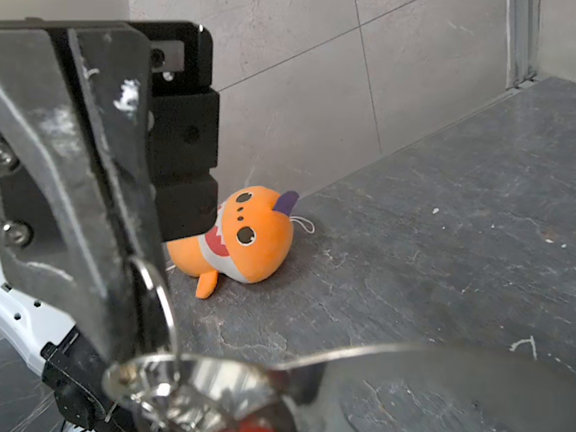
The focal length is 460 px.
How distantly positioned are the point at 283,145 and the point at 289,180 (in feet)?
0.21

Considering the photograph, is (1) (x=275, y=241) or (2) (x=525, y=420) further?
(1) (x=275, y=241)

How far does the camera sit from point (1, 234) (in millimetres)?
116

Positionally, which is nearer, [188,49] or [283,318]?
[188,49]

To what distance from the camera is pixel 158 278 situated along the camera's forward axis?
80 mm

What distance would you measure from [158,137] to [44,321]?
12.47 inches

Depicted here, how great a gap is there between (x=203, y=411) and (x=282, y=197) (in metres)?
0.50

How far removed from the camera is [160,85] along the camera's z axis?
0.15 metres

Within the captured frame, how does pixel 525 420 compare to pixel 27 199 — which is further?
pixel 525 420

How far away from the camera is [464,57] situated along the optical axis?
2.719 feet

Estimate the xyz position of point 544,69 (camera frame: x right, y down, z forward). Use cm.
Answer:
(44.0, -24.2, 84.4)

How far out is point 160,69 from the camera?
0.15 meters

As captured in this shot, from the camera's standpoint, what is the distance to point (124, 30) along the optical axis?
0.386ft

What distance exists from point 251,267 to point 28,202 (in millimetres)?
459

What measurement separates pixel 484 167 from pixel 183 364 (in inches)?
25.89

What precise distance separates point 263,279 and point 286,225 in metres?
0.08

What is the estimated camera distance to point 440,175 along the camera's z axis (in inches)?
26.81

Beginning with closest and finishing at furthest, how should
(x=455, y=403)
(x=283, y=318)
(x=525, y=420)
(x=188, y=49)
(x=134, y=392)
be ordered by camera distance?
(x=134, y=392) < (x=188, y=49) < (x=525, y=420) < (x=455, y=403) < (x=283, y=318)

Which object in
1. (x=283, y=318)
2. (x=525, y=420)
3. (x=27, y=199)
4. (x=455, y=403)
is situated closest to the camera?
(x=27, y=199)

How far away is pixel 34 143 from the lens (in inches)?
3.42

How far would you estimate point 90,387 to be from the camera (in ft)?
1.25

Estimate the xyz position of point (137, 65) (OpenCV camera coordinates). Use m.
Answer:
(-0.038, -0.035, 0.110)

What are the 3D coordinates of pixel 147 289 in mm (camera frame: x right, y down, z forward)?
(-25, 12, 79)
